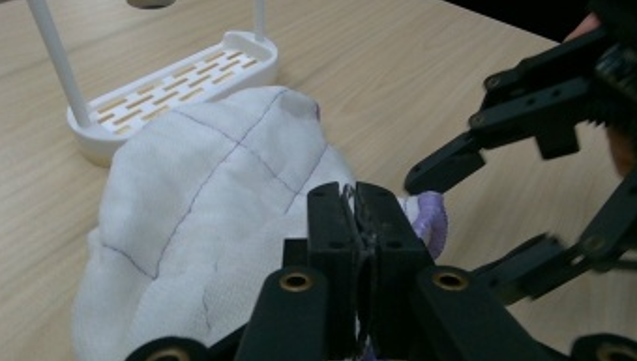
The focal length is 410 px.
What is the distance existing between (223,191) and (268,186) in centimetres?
2.8

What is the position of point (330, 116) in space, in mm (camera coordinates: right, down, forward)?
(9, -49, 317)

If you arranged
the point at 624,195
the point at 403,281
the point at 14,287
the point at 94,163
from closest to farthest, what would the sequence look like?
the point at 403,281
the point at 624,195
the point at 14,287
the point at 94,163

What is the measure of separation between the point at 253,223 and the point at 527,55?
0.366 m

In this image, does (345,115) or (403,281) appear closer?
(403,281)

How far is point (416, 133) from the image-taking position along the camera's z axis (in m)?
0.313

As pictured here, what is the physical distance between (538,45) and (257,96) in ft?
1.152

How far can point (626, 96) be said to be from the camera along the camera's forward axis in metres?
0.158

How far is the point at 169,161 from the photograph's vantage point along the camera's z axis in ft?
0.637

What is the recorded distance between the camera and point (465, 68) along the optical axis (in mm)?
389

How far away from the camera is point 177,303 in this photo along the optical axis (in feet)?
0.506

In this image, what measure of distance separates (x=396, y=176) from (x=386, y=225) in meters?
0.197

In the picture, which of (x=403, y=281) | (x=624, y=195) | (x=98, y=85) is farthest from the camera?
(x=98, y=85)

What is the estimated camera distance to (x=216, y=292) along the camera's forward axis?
0.159 meters

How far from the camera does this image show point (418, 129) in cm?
31.6

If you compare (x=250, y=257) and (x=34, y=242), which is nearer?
(x=250, y=257)

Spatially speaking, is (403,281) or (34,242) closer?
(403,281)

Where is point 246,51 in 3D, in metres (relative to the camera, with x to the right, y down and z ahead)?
(-0.061, -0.109, 0.343)

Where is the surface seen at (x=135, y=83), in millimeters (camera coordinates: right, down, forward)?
(-134, -71, 297)

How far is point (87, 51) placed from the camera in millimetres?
346

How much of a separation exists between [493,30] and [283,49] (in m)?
0.241

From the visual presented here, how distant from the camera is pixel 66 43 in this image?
13.81 inches

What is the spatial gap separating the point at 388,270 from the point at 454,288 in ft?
0.042
